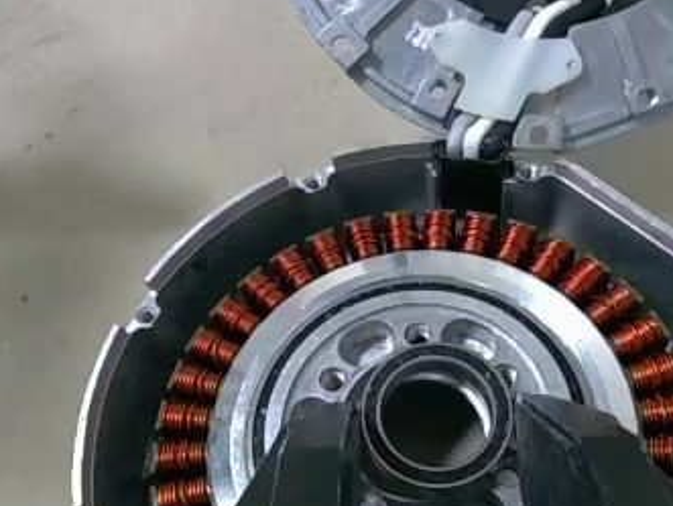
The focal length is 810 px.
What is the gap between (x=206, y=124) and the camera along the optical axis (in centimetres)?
18.2

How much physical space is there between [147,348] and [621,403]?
6.9 centimetres

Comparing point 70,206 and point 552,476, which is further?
point 70,206

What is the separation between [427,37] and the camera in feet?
0.428

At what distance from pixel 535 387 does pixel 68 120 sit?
0.134m

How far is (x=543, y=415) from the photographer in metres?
0.089

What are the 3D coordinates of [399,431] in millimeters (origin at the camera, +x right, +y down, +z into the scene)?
(9, 25, 109)

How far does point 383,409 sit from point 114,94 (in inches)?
4.74

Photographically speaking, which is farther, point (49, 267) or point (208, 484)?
point (49, 267)

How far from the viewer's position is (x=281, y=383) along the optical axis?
0.115m

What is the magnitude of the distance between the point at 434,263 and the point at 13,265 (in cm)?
9.9

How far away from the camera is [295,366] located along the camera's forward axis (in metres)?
0.116

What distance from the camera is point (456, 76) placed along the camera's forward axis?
0.129 meters

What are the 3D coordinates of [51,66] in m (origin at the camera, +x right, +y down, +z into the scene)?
(-0.071, -0.046, 0.205)

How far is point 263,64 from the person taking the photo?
18.9cm

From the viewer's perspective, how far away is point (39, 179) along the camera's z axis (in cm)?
18.6

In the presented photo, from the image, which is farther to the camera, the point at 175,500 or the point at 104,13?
the point at 104,13

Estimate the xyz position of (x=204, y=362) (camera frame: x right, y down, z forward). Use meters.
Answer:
(-0.020, 0.017, 0.121)

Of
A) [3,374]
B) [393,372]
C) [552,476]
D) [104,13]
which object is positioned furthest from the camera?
[104,13]

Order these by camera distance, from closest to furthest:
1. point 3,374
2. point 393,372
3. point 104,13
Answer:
point 393,372 < point 3,374 < point 104,13

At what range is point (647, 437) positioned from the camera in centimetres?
10.9

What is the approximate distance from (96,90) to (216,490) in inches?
4.73

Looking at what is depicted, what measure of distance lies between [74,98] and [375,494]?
0.448ft
